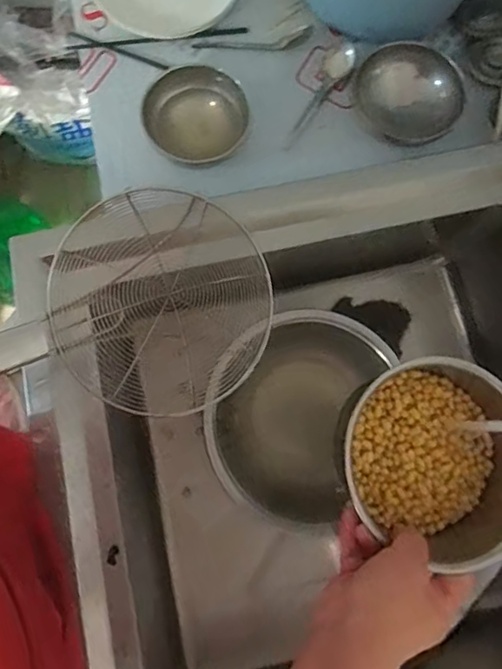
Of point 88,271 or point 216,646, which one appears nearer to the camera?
point 88,271

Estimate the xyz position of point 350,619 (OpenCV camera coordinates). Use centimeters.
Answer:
(7.1, 19.7, 45.7)

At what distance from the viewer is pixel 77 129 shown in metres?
1.262

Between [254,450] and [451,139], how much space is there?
51.1 centimetres

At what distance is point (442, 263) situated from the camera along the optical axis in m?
0.929

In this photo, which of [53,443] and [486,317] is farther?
[486,317]

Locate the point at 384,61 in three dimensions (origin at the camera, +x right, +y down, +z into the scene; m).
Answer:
(0.171, -0.348, 0.685)

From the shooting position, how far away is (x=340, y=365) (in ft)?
2.770

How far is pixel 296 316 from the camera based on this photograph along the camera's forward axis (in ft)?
2.722

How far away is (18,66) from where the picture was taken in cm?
113.4

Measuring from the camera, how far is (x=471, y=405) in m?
0.605

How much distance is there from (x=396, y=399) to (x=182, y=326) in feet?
1.275

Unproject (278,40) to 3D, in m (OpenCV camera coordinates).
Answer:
(0.040, -0.410, 0.743)

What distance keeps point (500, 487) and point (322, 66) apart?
547mm

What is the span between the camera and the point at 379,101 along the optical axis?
0.696 metres

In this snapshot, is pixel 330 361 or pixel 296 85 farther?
pixel 330 361

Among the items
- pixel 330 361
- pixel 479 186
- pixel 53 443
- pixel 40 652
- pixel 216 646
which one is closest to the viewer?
pixel 40 652

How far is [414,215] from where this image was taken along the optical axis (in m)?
0.702

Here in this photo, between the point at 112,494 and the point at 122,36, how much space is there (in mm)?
577

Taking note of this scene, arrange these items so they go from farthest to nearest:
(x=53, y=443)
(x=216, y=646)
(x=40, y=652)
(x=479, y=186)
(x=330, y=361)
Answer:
(x=216, y=646), (x=330, y=361), (x=479, y=186), (x=53, y=443), (x=40, y=652)

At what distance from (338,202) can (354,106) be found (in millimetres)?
151

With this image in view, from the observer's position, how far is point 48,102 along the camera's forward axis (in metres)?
1.122

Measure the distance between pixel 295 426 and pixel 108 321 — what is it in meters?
0.373
